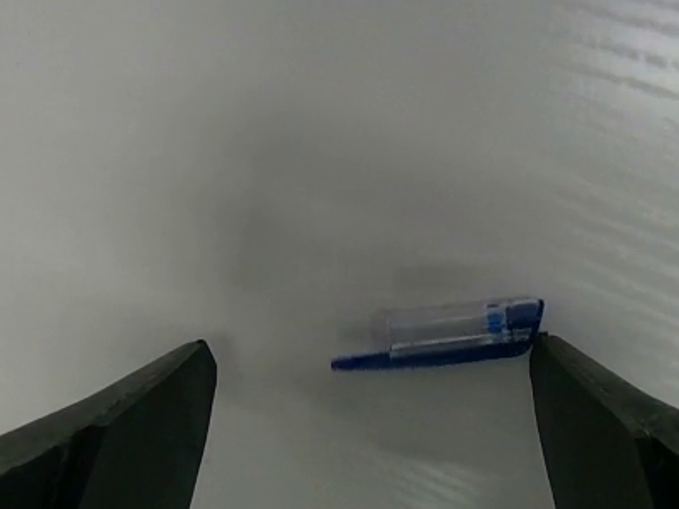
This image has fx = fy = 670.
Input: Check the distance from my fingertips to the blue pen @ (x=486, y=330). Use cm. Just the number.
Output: 2.7
